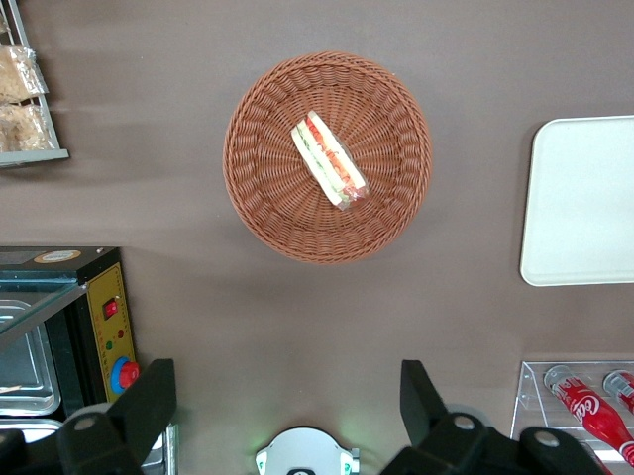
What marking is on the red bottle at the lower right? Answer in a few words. White curly lettering
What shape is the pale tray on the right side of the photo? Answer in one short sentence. The tray is a rectangle with rounded corners.
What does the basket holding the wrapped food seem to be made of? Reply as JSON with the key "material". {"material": "wicker"}
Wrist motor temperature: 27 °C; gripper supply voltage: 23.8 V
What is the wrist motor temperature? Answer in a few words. 27 °C
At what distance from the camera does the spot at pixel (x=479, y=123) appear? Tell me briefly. In this image, the depth of the spot at pixel (x=479, y=123) is roughly 22.5 inches.
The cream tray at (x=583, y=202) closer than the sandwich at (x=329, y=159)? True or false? false
